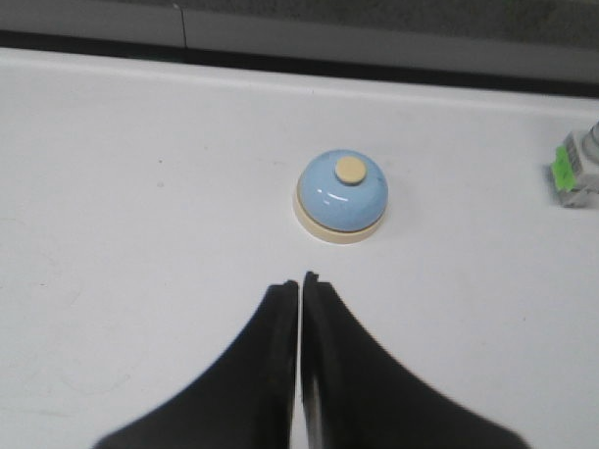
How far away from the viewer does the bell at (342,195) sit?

Approx. 11.8 inches.

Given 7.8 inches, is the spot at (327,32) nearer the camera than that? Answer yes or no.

No.

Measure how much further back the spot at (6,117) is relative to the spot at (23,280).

Approx. 2.0 inches.

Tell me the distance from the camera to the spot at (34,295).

Approx. 11.3 inches.

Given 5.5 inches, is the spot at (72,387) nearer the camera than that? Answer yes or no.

No.

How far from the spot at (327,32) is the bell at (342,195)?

Approx. 5.6 inches.

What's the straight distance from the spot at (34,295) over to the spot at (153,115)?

Approx. 5.8 inches.

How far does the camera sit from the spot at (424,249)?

Approx. 12.9 inches.

